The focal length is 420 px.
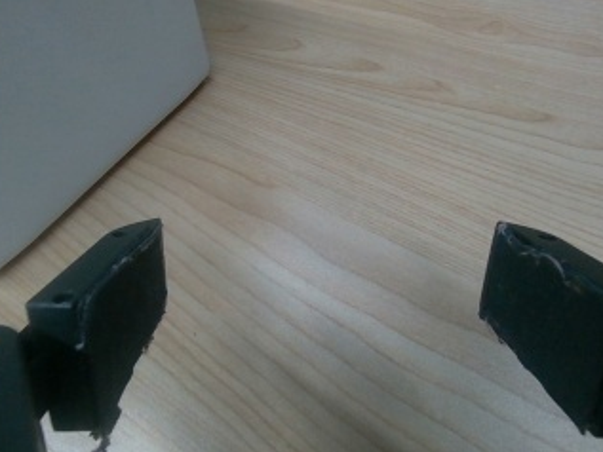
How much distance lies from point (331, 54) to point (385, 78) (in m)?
0.036

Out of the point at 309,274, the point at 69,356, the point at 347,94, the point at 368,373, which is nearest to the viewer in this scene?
the point at 69,356

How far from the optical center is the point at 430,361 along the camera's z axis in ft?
0.437

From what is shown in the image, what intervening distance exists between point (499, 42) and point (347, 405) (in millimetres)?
202

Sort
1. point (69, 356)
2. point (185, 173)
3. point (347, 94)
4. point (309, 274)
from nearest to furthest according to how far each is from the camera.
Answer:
1. point (69, 356)
2. point (309, 274)
3. point (185, 173)
4. point (347, 94)

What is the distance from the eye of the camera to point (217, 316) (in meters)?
0.147

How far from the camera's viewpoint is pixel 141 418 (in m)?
0.129

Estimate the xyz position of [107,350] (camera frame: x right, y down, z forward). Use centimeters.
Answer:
(-3.3, 2.1, 6.9)

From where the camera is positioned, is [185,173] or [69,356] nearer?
[69,356]

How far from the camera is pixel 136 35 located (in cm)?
16.7

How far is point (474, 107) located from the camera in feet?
0.646

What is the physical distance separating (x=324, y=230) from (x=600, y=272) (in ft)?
0.332

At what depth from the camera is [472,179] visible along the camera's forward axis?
173 mm

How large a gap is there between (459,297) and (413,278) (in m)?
0.016

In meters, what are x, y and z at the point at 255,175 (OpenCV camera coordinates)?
(-0.020, -0.022, 0.183)

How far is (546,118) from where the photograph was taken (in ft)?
0.620

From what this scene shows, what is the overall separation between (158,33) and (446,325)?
0.166m

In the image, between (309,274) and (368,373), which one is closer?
(368,373)

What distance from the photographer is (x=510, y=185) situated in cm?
17.0

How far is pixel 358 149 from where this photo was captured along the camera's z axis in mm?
187

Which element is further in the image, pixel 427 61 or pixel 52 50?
pixel 427 61

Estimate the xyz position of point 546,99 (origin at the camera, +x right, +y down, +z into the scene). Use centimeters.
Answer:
(11.3, -5.9, 19.6)

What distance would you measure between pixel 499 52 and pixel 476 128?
0.197ft
